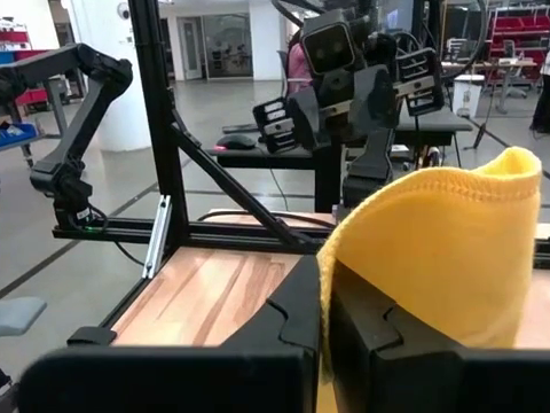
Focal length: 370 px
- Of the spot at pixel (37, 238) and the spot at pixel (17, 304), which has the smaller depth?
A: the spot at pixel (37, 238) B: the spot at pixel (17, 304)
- B
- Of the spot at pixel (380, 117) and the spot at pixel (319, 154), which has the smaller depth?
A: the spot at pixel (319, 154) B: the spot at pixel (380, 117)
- B
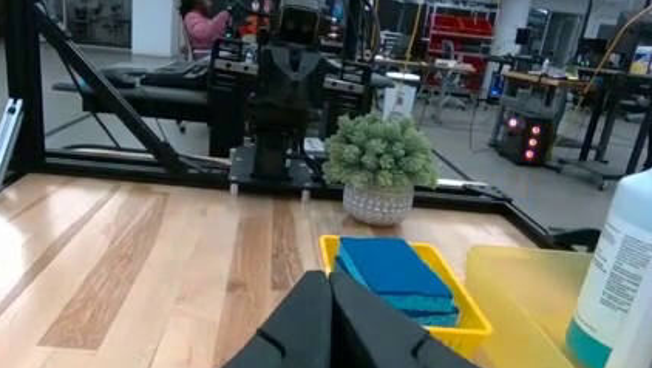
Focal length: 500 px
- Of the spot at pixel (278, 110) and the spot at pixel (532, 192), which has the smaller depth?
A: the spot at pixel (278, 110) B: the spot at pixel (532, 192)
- A
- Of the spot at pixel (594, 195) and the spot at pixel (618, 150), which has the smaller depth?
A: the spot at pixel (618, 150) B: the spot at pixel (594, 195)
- B
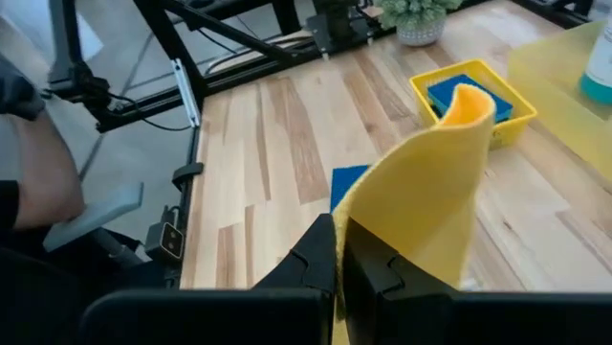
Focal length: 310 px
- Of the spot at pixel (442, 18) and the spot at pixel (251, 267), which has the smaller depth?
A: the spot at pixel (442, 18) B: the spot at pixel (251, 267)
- B
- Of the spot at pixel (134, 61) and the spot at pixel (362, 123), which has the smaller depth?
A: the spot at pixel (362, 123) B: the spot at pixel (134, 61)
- A
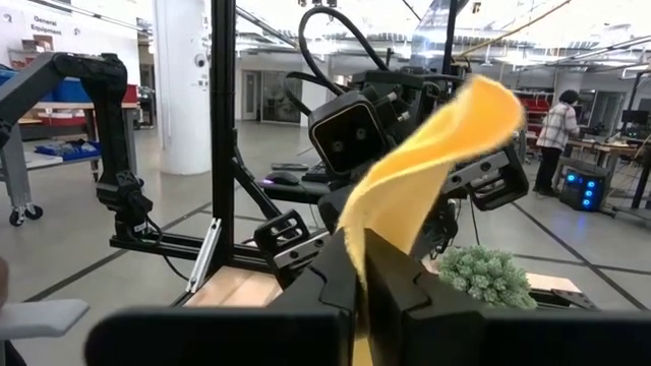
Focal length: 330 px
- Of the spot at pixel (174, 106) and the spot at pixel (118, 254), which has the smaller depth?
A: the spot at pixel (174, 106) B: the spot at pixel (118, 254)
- B
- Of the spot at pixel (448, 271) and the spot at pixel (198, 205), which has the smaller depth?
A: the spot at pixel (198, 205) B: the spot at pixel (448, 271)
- B
